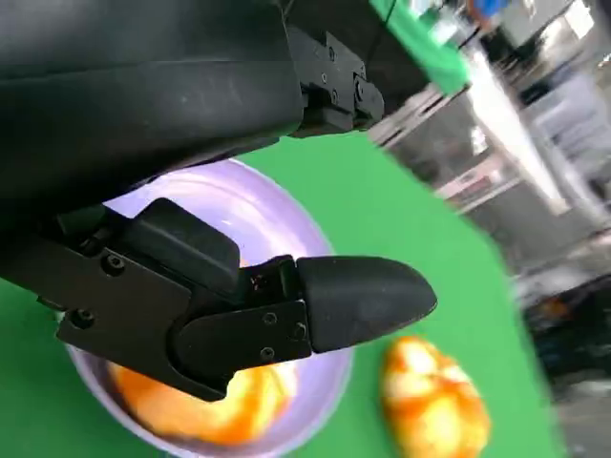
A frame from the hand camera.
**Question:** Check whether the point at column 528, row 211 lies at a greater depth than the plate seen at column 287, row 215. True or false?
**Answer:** true

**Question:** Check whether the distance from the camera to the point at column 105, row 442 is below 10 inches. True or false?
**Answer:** true

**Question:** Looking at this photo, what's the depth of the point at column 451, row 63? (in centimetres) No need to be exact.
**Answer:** 88 centimetres

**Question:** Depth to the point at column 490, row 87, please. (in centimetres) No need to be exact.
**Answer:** 146 centimetres

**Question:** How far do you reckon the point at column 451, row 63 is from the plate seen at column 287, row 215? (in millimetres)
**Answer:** 769 millimetres

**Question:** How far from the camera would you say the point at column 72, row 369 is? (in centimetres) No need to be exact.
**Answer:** 17 centimetres

